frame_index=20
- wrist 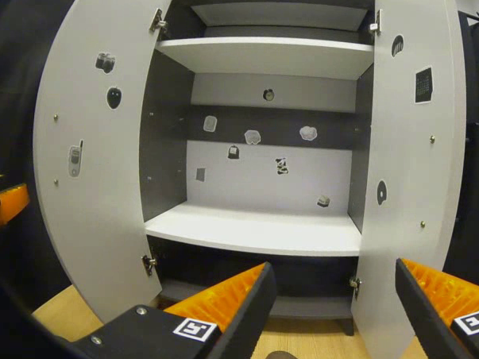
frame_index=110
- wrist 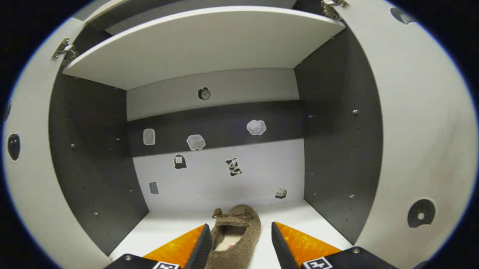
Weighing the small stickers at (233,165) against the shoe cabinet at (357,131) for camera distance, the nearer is the shoe cabinet.
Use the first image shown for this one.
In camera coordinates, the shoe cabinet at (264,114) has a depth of 0.699 m.
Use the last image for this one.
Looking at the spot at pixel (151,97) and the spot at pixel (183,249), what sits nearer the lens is the spot at pixel (183,249).
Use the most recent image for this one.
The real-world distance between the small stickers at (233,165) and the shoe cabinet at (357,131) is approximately 0.315 m.
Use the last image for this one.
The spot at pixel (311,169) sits 0.395 m from the camera.
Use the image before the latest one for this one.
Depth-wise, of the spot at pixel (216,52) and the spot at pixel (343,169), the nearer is the spot at pixel (216,52).
